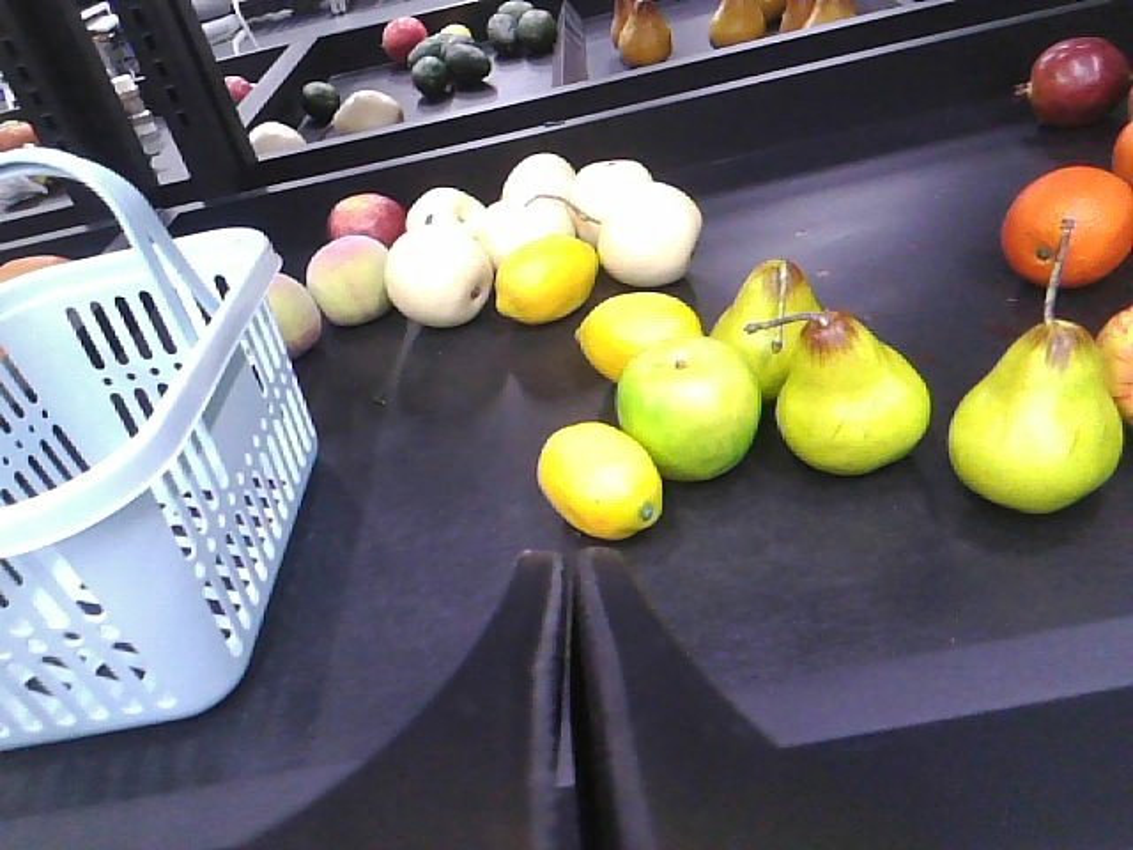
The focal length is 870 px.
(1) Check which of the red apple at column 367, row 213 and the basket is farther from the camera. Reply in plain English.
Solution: The red apple is more distant.
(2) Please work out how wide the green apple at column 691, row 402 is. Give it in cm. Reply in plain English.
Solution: About 7.1 cm, judging by the image.
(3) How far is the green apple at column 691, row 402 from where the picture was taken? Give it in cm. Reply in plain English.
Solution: About 45.8 cm.
